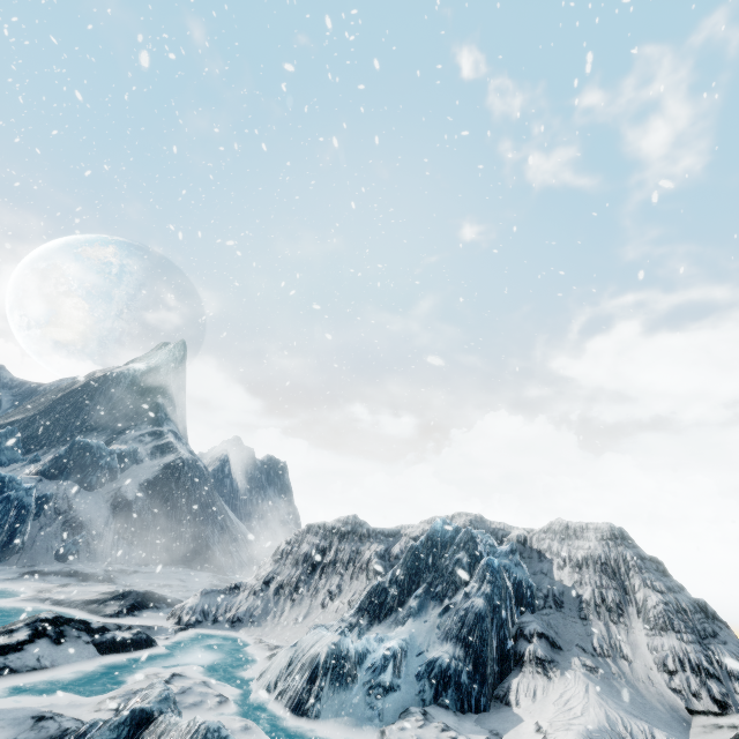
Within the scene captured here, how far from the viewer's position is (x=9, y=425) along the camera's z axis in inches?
1735

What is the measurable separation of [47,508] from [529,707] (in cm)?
3621

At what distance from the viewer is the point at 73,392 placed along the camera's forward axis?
50.6m

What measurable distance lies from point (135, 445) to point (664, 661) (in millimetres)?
48621

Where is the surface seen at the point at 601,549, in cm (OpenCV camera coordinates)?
(900, 698, 1436)

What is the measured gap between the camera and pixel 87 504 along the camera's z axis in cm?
3175

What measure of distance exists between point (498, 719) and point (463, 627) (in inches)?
103

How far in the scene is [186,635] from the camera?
14.2m

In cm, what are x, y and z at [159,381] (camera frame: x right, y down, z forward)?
(-3267, 189, 5759)

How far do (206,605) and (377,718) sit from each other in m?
10.8

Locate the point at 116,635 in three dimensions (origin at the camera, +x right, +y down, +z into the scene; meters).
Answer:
(-7.98, 8.38, 11.64)

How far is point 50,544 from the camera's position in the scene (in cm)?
2719

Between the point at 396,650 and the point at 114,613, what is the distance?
12.6 meters

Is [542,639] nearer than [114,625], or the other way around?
[542,639]

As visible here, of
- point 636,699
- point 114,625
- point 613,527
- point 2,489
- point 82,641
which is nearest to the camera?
point 636,699

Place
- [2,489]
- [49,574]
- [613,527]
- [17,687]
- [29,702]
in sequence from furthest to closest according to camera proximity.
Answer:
[2,489], [49,574], [613,527], [17,687], [29,702]

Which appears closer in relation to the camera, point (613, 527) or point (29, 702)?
point (29, 702)

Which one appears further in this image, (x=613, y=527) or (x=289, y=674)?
(x=613, y=527)

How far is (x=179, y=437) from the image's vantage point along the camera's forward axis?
48.6m

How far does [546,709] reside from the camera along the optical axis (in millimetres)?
9258

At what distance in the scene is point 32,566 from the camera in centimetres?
2262

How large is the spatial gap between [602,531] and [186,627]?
17.1m

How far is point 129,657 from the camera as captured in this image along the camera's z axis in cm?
1121
